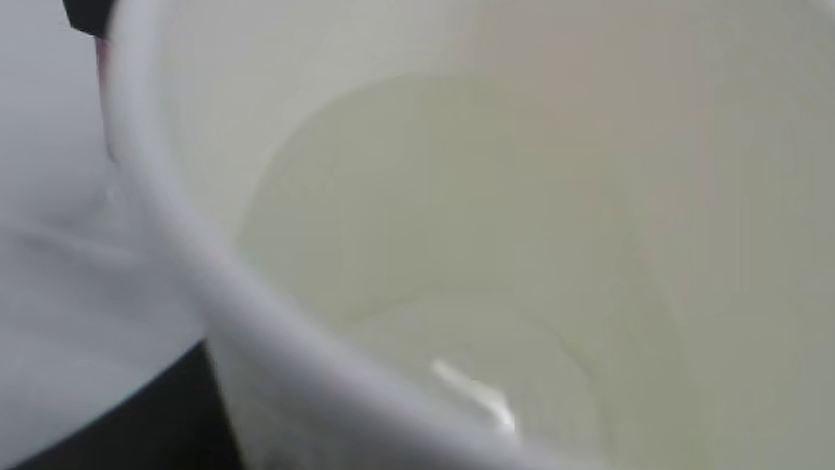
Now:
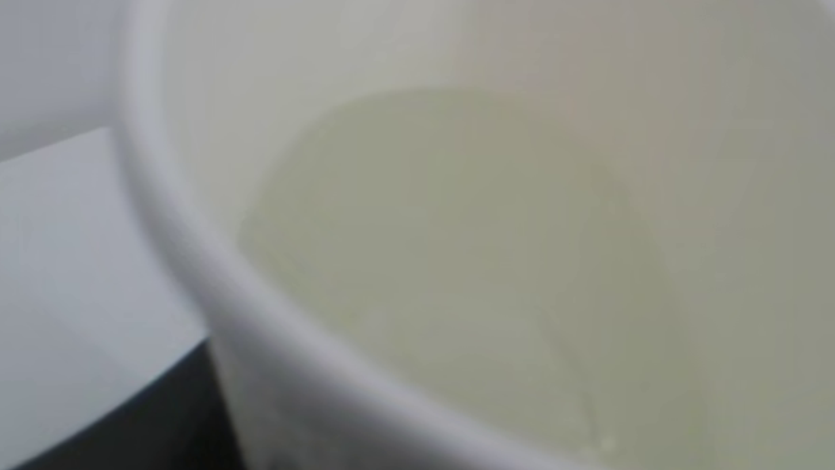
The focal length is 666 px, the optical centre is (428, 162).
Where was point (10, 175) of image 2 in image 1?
out of view
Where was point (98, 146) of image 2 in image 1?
out of view
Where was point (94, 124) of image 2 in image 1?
out of view
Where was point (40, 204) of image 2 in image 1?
out of view
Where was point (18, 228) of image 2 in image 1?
out of view
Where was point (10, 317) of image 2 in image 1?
out of view
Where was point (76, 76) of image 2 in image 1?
out of view
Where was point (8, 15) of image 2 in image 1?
out of view
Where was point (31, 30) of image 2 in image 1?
out of view
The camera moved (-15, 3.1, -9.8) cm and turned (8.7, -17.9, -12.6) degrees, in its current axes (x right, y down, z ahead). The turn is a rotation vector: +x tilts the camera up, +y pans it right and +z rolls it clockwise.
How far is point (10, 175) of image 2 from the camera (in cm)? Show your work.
In image 1: out of view, so can't triangulate
Depth by eye: about 28.6 cm
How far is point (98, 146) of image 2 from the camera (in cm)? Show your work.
In image 1: out of view, so can't triangulate
Depth by eye: about 31.3 cm
